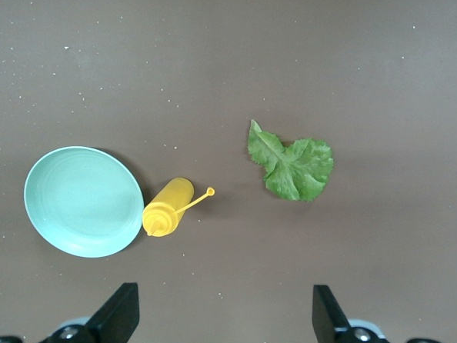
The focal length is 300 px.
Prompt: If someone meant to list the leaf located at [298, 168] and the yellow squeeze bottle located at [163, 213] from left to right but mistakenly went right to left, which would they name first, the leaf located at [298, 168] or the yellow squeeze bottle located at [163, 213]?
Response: The leaf

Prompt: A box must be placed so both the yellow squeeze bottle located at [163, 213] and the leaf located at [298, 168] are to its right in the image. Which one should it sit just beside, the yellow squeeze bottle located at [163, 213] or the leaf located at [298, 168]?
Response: The yellow squeeze bottle

